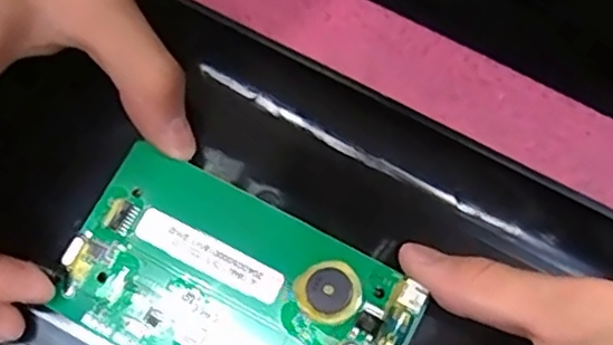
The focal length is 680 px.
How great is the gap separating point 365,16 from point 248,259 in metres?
0.098

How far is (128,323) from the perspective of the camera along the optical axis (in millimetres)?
210

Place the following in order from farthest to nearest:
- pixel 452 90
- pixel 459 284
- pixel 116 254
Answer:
pixel 452 90 → pixel 116 254 → pixel 459 284

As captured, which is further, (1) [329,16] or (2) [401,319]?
(1) [329,16]

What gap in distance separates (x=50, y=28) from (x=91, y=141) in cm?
6.7

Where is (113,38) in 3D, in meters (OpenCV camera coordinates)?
(-0.057, -0.040, 0.203)

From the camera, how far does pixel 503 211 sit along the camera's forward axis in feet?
0.725

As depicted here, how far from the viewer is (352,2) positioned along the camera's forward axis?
247mm

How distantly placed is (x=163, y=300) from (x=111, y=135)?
3.16 inches

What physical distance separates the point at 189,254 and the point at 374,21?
106mm

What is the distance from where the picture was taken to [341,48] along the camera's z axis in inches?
9.60

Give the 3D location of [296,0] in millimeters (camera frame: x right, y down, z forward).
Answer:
(-4, -63, 248)

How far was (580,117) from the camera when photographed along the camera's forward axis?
233 mm

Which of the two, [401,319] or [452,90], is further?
[452,90]

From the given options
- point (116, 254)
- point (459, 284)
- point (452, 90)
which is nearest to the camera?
point (459, 284)

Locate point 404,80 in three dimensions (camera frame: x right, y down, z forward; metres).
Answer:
(0.035, -0.032, 0.240)

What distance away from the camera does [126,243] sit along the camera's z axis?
0.706 feet

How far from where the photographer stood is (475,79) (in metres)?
0.237

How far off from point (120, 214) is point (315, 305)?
0.069 meters

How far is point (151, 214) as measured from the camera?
0.714ft

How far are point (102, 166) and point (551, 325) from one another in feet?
0.562

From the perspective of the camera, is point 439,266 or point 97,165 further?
point 97,165

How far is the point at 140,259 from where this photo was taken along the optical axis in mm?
214
